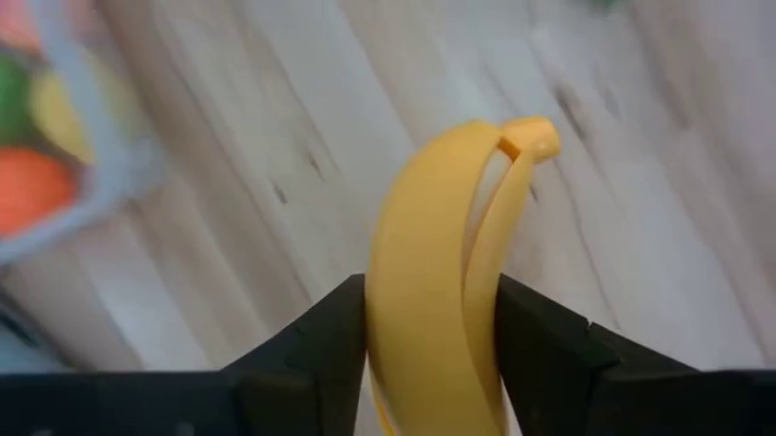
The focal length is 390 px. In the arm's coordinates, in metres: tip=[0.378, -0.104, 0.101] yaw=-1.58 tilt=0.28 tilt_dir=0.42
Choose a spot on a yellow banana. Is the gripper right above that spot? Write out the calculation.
Yellow banana: pixel (439, 267)
Where the gripper would land: (427, 287)
Gap right in the picture ≈ 0.003 m
Gap up in the picture ≈ 0.012 m
Picture right, in the arm's axes = (cos(yaw), sin(yaw)) = (cos(-1.58), sin(-1.58)) = (-0.009, -1.000)
Picture up, in the arm's axes = (-sin(yaw), cos(yaw)) = (1.000, -0.009)
Move = gap right × picture right + gap up × picture up = 0.003 × (-0.009, -1.000) + 0.012 × (1.000, -0.009) = (0.012, -0.003) m
Target = tip + move = (0.378, -0.104) + (0.012, -0.003) = (0.390, -0.107) m
Distance to move = √(0.012² + (-0.003)²) = 0.012 m
Lined up (within 0.02 m)? 0.012 < 0.02, so yes
